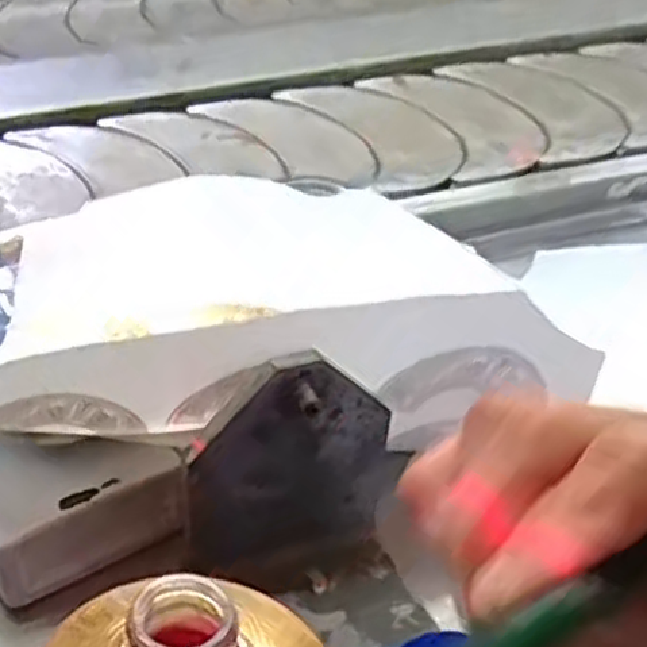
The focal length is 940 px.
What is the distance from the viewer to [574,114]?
860 mm

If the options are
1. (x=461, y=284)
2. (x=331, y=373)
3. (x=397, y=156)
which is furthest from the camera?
(x=397, y=156)

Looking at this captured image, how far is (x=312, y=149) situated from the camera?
0.777 metres

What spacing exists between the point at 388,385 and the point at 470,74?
519mm

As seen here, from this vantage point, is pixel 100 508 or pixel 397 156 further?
pixel 397 156

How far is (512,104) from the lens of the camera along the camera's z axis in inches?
34.07

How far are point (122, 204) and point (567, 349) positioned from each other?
0.334 meters

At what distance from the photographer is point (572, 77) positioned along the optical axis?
2.970 ft

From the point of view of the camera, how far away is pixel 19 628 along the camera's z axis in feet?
1.386

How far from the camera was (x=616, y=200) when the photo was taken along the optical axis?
2.494 feet

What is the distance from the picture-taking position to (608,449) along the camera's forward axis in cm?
19.2

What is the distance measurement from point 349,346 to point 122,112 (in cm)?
44.4

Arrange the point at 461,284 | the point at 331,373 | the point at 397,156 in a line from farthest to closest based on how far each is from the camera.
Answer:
the point at 397,156 → the point at 461,284 → the point at 331,373

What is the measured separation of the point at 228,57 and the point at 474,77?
0.220 metres

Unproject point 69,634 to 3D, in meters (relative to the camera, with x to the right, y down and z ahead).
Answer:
(-0.063, 0.078, 0.220)

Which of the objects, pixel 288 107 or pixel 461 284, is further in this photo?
pixel 288 107

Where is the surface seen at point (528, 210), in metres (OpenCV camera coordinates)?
(0.144, -0.076, 0.726)

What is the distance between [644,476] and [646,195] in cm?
62.8

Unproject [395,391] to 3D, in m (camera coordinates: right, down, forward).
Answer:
(0.032, 0.033, 0.438)

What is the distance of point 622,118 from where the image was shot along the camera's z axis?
0.875 meters

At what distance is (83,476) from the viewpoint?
1.410ft

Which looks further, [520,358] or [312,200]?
[312,200]

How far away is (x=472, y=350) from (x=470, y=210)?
0.305 m
